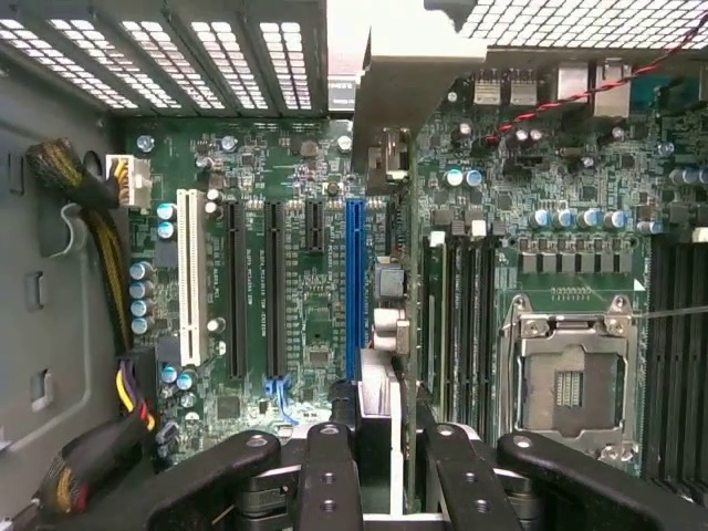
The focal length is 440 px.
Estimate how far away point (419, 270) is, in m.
0.228
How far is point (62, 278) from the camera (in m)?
0.180
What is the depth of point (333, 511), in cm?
7.4
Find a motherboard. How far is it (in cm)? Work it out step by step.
Location: (263, 271)
Endpoints: (132, 276), (649, 276)
Size in the image = 649 − 132 = 517 px
True size ≈ 27.0 cm
Distance = focal length × true size / size in the image = 440 × 27.0 / 517 = 23.0 cm
